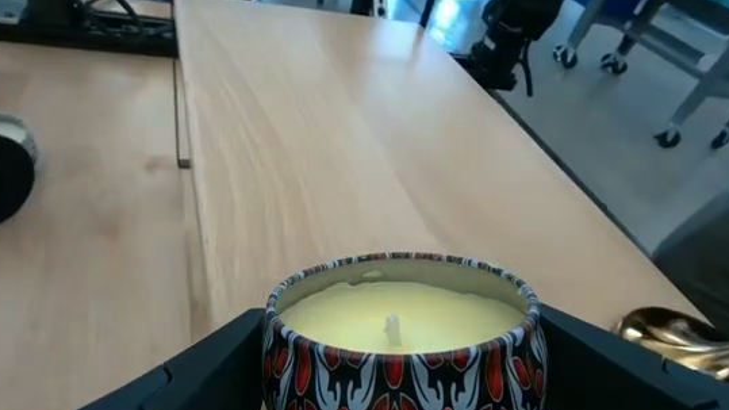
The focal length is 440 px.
Question: In this image, how far are the gripper's fingertips from the gold holder at pixel column 691, row 345, in inches? Round it. Tell me briefly.
Answer: Close to 5 inches.

